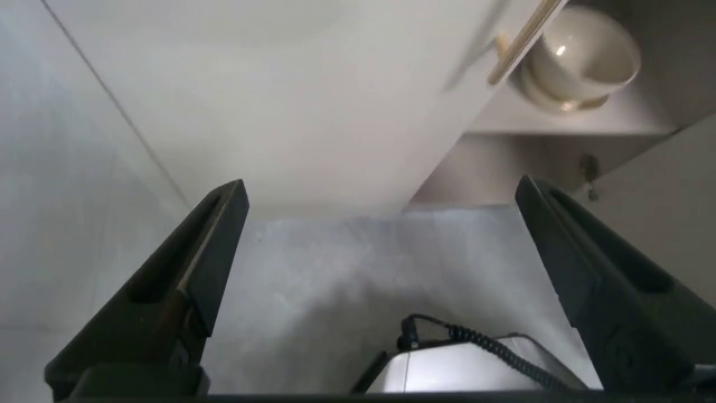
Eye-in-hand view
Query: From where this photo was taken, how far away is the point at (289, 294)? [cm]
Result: 76.0cm
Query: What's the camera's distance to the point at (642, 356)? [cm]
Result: 7.8cm
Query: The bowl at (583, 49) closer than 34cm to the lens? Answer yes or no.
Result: no
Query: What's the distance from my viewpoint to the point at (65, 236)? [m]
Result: 0.333m
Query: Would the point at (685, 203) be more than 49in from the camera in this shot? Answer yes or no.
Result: no
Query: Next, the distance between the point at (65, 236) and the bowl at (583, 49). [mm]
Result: 741mm
